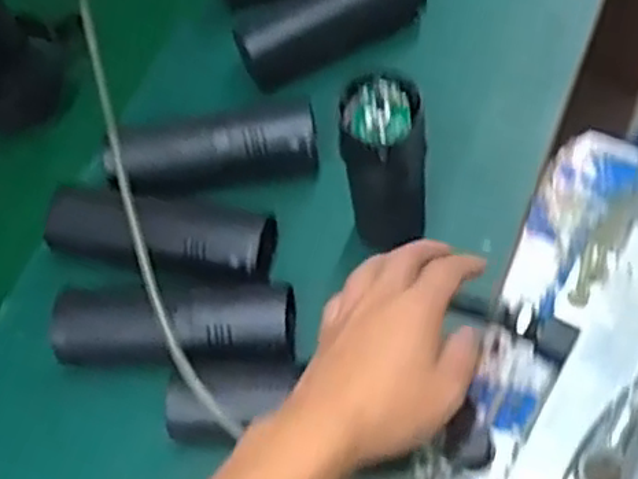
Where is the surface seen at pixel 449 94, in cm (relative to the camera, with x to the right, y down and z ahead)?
(11.1, -12.2, 68.4)

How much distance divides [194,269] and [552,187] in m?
0.294

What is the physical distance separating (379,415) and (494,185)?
1.028ft

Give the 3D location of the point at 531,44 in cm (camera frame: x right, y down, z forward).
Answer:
(18.4, -16.7, 69.1)

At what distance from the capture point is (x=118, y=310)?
0.619 metres

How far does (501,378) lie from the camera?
19.74 inches

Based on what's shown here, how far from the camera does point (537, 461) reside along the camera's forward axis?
1.413 feet

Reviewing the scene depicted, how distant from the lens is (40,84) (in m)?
0.730

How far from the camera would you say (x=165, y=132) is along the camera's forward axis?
66.5 centimetres

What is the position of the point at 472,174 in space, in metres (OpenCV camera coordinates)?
(0.123, -0.051, 0.645)

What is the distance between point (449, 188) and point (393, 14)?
176 millimetres

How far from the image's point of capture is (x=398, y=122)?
0.518m

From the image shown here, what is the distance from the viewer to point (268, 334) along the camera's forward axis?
1.885ft

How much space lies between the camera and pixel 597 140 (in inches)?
26.92

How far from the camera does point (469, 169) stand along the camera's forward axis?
0.646 m

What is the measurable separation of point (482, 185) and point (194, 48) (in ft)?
1.011
